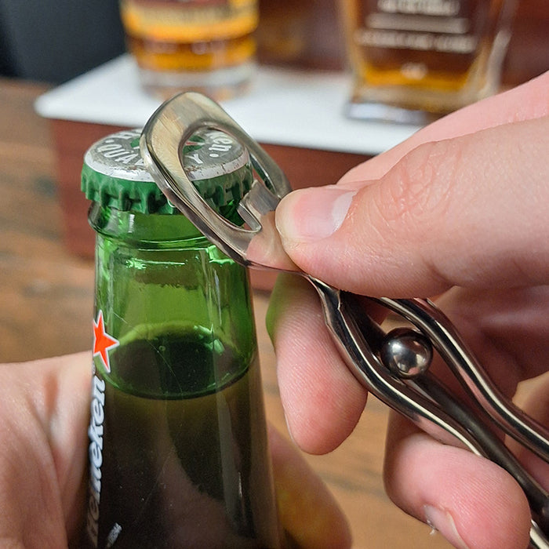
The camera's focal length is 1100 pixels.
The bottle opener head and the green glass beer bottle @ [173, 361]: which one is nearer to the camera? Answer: the bottle opener head
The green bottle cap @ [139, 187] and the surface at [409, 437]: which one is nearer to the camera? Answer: the green bottle cap @ [139, 187]
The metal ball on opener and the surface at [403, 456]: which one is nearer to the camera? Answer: the metal ball on opener
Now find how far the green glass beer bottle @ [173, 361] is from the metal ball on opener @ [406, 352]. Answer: about 4.6 centimeters
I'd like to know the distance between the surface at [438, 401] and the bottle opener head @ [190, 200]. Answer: about 7.5 centimeters
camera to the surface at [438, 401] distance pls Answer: about 22.9 centimeters
